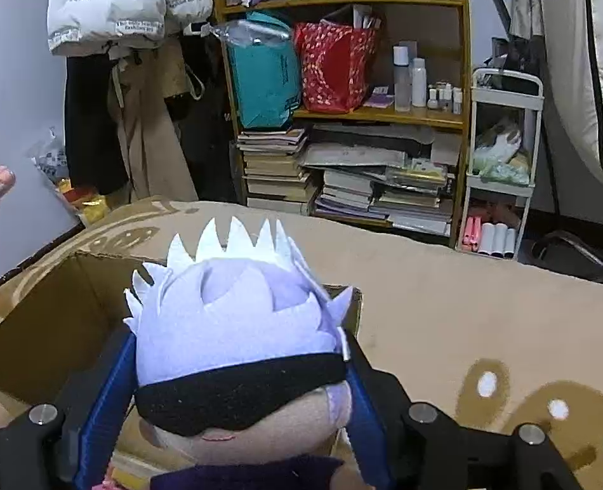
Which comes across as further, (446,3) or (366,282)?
(446,3)

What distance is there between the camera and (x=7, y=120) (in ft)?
3.084

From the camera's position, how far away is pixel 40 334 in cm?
26.2

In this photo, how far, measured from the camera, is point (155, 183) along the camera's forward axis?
118.6 cm

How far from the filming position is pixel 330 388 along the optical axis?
0.095 m

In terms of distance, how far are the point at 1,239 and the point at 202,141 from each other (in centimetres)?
77.0

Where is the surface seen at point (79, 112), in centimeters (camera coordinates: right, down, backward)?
(-62.7, -38.7, -95.2)

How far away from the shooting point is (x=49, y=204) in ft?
3.807

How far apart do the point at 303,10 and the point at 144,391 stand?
108.6cm

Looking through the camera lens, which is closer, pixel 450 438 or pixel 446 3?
pixel 450 438

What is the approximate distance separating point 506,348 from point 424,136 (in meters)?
0.840

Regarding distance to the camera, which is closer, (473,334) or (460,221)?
(473,334)

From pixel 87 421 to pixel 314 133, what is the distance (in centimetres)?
115.2

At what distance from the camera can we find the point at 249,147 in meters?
1.137

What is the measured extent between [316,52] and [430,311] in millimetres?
816

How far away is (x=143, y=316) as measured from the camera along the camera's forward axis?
4.10 inches

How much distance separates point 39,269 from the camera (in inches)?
19.68

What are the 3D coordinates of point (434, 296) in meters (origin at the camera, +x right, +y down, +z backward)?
(0.147, 0.055, -0.412)

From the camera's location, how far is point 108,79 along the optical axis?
37.44 inches

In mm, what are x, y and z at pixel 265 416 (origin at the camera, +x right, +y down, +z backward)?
(-8, 41, -88)

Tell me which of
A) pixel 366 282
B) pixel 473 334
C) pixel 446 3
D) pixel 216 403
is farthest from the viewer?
pixel 446 3

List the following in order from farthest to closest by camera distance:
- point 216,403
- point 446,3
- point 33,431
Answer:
point 446,3 > point 216,403 > point 33,431

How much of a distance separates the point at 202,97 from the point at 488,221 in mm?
981
